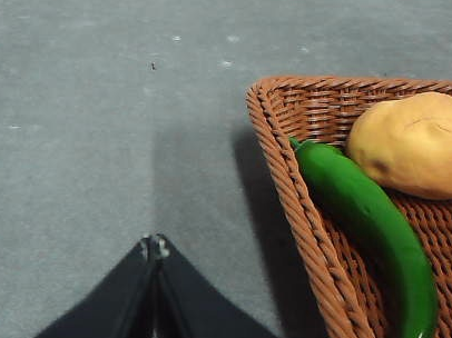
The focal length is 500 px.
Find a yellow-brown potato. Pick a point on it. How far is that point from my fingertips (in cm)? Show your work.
Where the fingertips would meet: at (154, 252), depth: about 13.3 cm
Yellow-brown potato: at (429, 145), depth: about 29.5 cm
Forward = object depth - fingertip depth = 29.5 - 13.3 = 16.2 cm
Right of the fingertips: about 15.9 cm
Down from the fingertips: about -3.0 cm
Straight-line distance = sqrt(forward^2 + right^2 + down^2) = sqrt(16.2^2 + 15.9^2 + (-3.0)^2) = 22.9 cm
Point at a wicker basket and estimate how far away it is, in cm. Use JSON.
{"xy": [317, 108], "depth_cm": 36.1}
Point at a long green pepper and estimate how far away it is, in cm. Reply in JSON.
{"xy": [360, 206], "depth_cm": 27.9}
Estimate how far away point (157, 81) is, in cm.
48.7
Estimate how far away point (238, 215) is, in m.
0.328
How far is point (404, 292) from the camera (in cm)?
24.2
